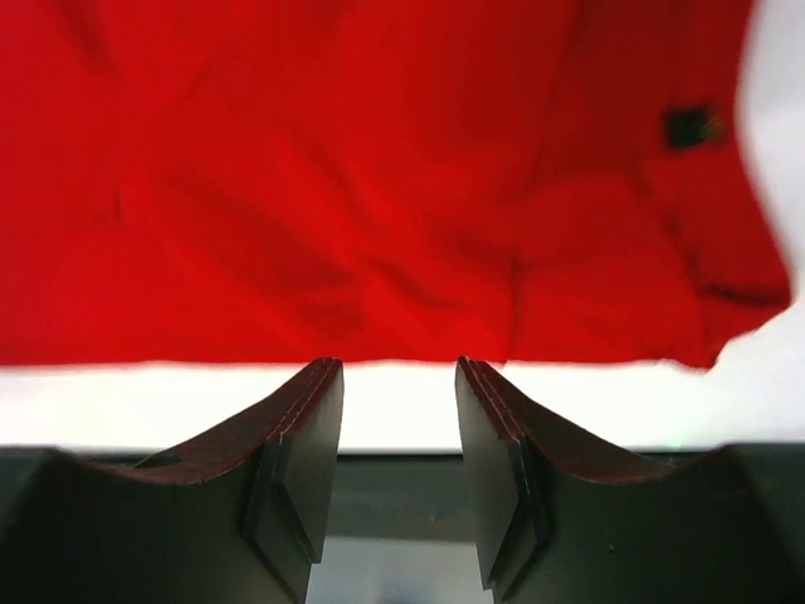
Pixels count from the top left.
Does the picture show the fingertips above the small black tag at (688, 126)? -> No.
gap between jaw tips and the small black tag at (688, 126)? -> I'd put it at 12.2 centimetres.
